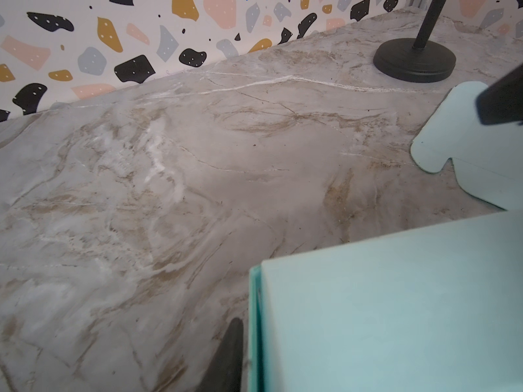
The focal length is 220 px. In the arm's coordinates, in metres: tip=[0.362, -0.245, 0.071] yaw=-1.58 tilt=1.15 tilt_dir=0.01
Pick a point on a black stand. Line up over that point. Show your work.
Black stand: at (417, 60)
Going straight down, the gripper lands at: (265, 354)
Offset right in the image ~ 0.230 m
Offset up in the image ~ 0.338 m
Image right, in the arm's axes = (cos(yaw), sin(yaw)) = (cos(-1.58), sin(-1.58)) = (-0.009, -1.000)
Image up, in the arm's axes = (-sin(yaw), cos(yaw)) = (1.000, -0.009)
Move = offset right * image right + offset up * image up = 0.230 * (-0.009, -1.000) + 0.338 * (1.000, -0.009) = (0.336, -0.233) m
Target = tip + move = (0.362, -0.245) + (0.336, -0.233) = (0.698, -0.478) m
Length of the move = sqrt(0.336**2 + (-0.233)**2) = 0.409 m
Lined up before moving (within 0.02 m)? 0.409 >= 0.02, so no
